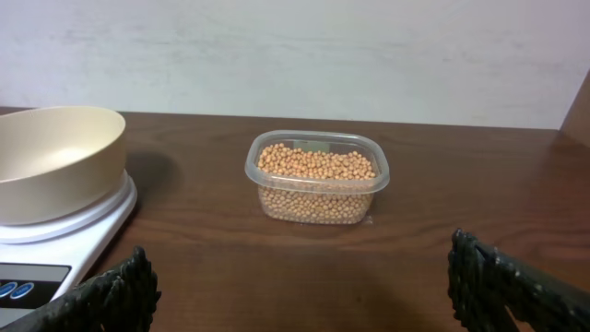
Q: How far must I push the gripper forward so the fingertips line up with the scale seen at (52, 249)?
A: 14.5 centimetres.
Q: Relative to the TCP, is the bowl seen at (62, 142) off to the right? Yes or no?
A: No.
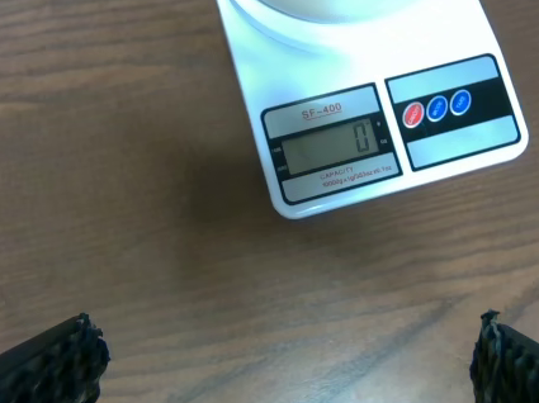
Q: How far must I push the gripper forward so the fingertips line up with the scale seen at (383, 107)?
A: 16.0 centimetres.
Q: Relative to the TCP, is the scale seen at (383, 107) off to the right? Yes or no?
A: Yes.
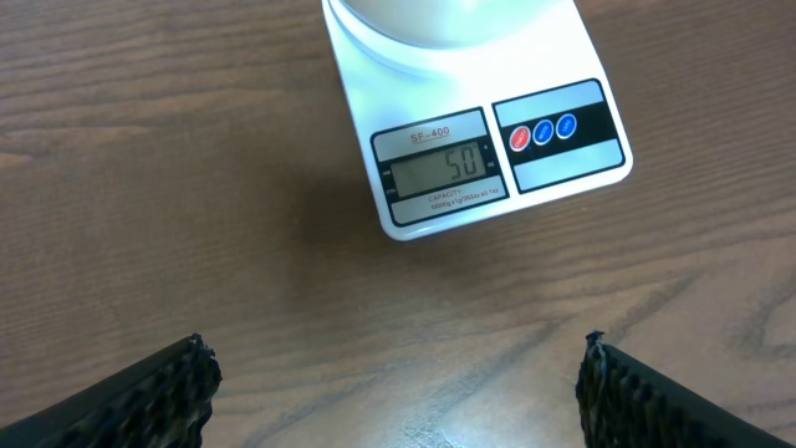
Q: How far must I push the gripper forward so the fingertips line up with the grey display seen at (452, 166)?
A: 14.8 centimetres.
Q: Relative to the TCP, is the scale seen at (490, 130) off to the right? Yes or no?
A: Yes.
